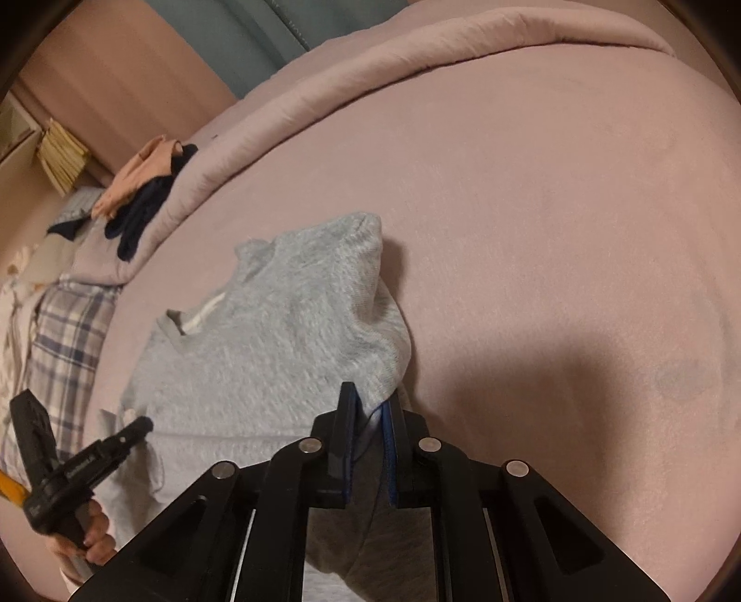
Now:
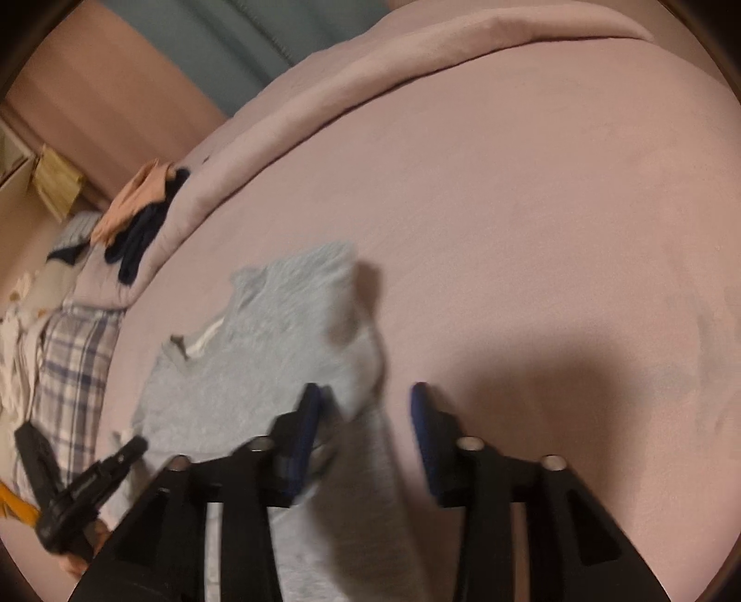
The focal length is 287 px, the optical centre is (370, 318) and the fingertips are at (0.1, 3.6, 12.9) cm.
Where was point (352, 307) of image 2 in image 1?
[378, 282]
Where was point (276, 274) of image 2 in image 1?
[286, 246]
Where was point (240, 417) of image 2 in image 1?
[249, 396]
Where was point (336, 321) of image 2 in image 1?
[364, 295]
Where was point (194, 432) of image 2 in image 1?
[197, 412]
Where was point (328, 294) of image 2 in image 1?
[354, 266]
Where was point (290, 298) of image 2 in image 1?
[303, 270]
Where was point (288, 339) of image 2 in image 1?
[300, 313]
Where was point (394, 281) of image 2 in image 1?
[417, 261]
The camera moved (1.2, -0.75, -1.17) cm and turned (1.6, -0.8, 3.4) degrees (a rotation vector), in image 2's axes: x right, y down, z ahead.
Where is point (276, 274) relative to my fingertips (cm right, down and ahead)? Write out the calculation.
Same point in image 1: (286, 246)
Lens distortion: small
With the camera's turn undone = (286, 246) rotated by (-1.6, 0.8, -3.4) degrees = (287, 260)
Shift in y = 260 - 274 = -14 px
Pixels from centre = 260 - 318 = -58 px
Depth = (focal length × move down - pixels from centre × move ahead) / shift = (287 × (-0.75) - (-58) × (-1.17)) / (-14) = (-215.25 - 67.86) / (-14) = -283.11 / (-14) = 20.2 cm
Right of the camera ≈ -6.9 cm
Down from the camera ≈ -3.2 cm
From the fingertips = (right, down, depth) - fingertips = (-6.9, -3.2, 20.2) - (0.1, 3.6, 12.9) = (-7.0, -6.8, 7.3) cm
Would closing now pinch that exact spot? no
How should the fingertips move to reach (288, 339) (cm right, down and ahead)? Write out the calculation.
Same point in image 1: (300, 313)
Lens distortion: too large to triangulate
Depth by eye ≈ 17.7 cm
Right of the camera = (x - centre x) × depth / focal length = (288 - 370) × 17.7 / 287 = -5.1 cm
Down from the camera = (y - centre y) × depth / focal length = (339 - 318) × 17.7 / 287 = 1.3 cm
From the fingertips = (right, down, depth) - fingertips = (-5.1, 1.3, 17.7) - (0.1, 3.6, 12.9) = (-5.2, -2.3, 4.8) cm
Would closing now pinch that exact spot? no
